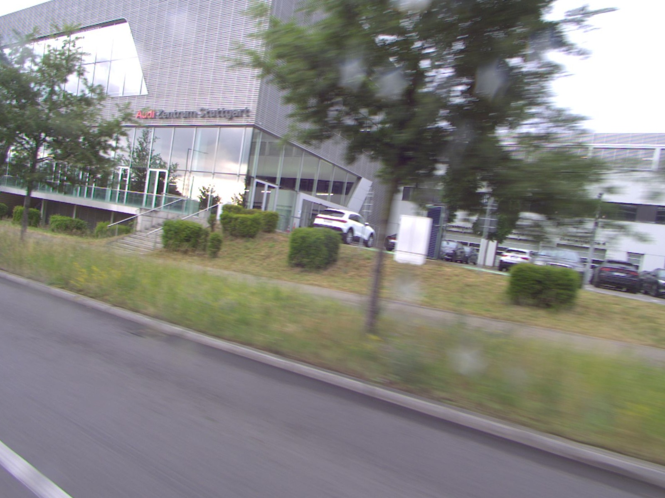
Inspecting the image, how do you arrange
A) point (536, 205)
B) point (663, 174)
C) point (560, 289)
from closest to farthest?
point (663, 174) → point (536, 205) → point (560, 289)

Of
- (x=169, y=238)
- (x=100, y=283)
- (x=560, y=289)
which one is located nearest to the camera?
(x=100, y=283)

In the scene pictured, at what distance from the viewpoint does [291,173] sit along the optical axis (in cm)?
5591

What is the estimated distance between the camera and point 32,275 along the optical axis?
9587mm

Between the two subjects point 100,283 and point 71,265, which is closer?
point 100,283

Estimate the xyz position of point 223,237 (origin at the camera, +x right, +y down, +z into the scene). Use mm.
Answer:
(-5185, -508, 19612)

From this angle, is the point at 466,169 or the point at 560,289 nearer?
the point at 466,169

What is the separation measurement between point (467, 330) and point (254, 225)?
12.9m

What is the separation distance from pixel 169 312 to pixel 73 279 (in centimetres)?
345

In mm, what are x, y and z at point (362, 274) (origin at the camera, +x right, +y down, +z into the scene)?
(1076, 911, 14852)

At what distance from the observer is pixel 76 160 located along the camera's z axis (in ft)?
41.2

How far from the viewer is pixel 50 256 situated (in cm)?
1046

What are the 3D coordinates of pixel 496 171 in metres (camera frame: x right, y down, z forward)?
(2.19, -0.99, 5.49)

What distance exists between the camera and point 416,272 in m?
14.6

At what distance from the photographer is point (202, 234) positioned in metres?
17.6

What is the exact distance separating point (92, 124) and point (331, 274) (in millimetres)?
10426

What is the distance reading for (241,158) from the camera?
2863 cm

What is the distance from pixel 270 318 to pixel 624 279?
22.2 meters

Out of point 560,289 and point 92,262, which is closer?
point 92,262

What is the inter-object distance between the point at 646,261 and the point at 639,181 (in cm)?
3955

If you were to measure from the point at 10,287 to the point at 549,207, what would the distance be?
10.7m

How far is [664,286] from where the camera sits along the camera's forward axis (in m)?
21.3

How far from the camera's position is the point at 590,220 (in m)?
6.54
